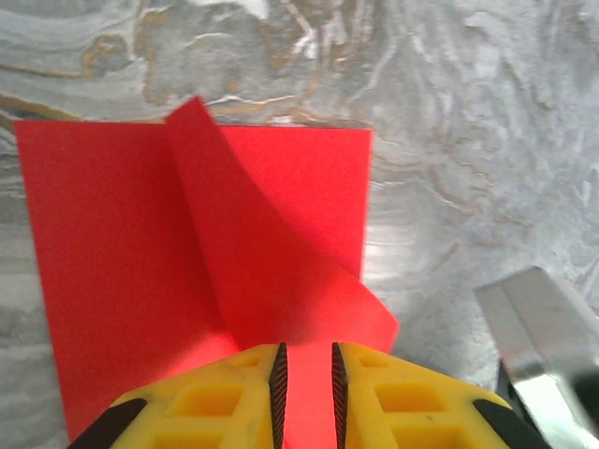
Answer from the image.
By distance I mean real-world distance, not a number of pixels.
measured distance the point at (x=212, y=245) to the point at (x=419, y=369): 56 mm
measured distance the point at (x=45, y=112) to the point at (x=86, y=77): 10 mm
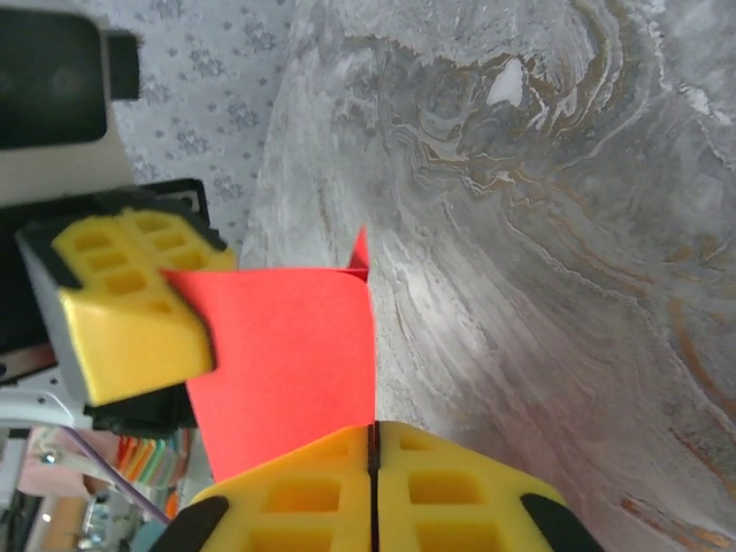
measured distance the point at (x=623, y=96) to the point at (x=131, y=365): 154 mm
measured distance the point at (x=255, y=62) to the point at (x=556, y=296): 662 mm
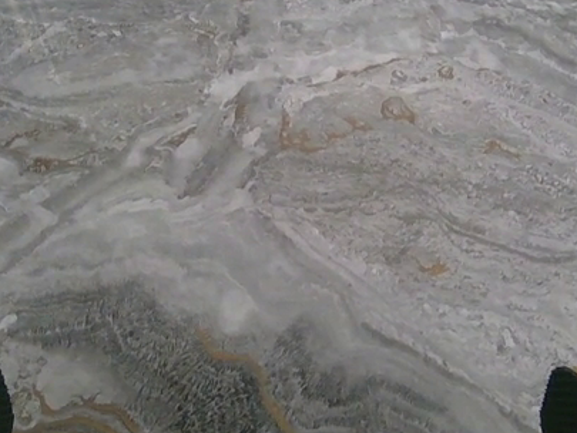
measured distance the point at (x=339, y=175) to the point at (x=144, y=389): 102 mm
measured distance the point at (x=133, y=77) to the point at (x=247, y=230): 100 mm
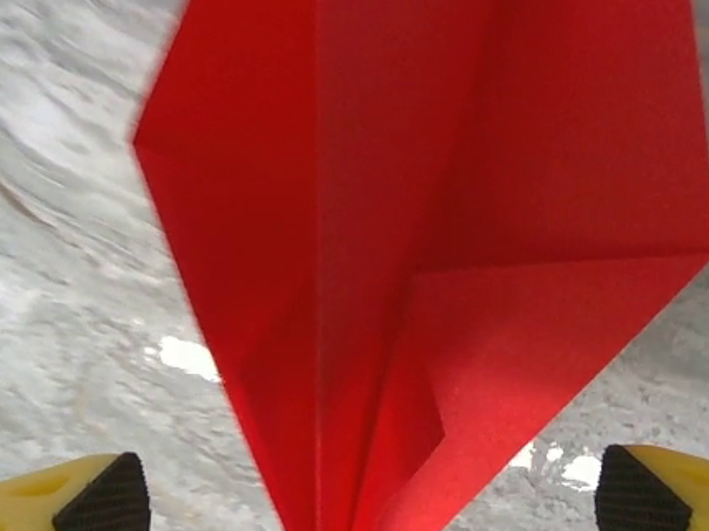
measured distance the point at (x=214, y=485) to the point at (x=482, y=124): 109 mm
measured distance the point at (x=146, y=300) to the point at (x=474, y=447): 84 mm
